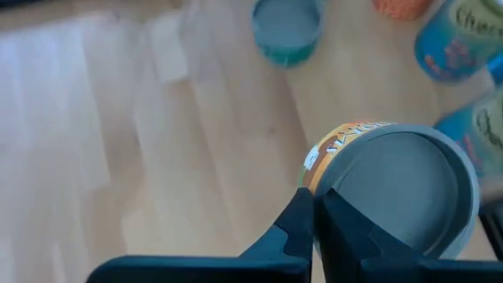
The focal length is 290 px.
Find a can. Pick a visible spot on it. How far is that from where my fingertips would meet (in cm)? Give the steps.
Where the fingertips would meet: pixel (313, 200), depth ≈ 11.0 cm
Can: pixel (395, 166), depth ≈ 11.9 cm
Ahead = object depth - fingertip depth = 11.9 - 11.0 = 0.9 cm
Right of the fingertips ≈ 3.5 cm
Down from the fingertips ≈ -1.2 cm
Distance = √(ahead² + right² + down²) = √(0.9² + 3.5² + (-1.2)²) = 3.8 cm
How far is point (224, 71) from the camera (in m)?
0.43
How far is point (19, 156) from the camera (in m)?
0.40
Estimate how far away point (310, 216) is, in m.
0.08
